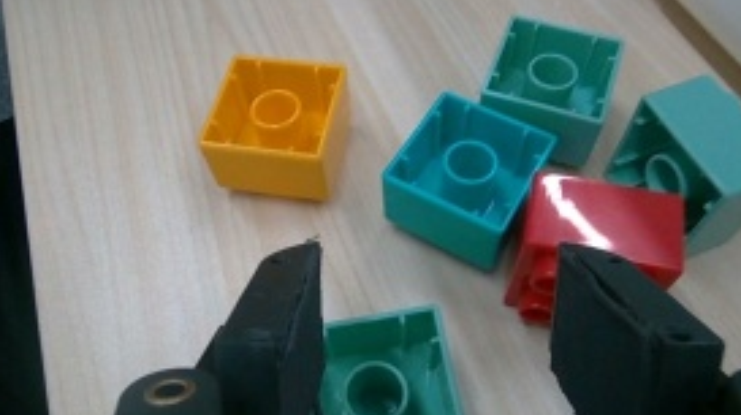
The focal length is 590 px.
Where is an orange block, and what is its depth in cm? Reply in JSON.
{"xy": [275, 134], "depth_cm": 15.1}
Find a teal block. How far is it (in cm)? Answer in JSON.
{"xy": [698, 150], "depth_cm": 12.9}
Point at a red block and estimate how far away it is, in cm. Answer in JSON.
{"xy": [617, 218], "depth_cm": 12.1}
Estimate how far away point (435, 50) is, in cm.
19.1
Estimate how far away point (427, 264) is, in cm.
15.3
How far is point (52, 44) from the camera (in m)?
0.198
